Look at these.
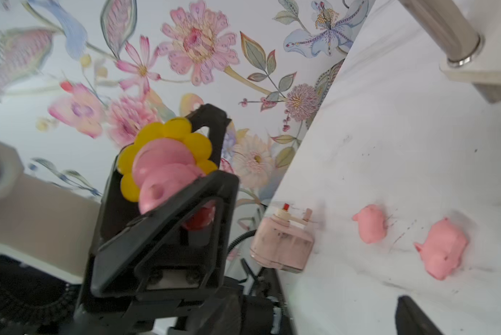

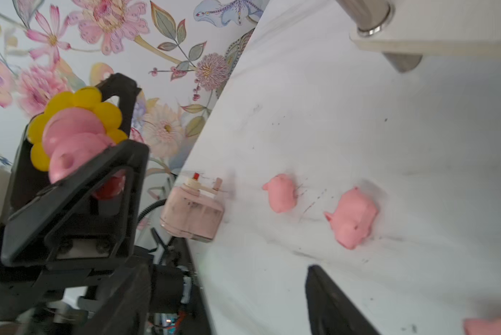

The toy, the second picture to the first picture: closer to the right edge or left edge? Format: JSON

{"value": "right edge"}

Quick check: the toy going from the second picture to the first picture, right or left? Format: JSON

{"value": "right"}

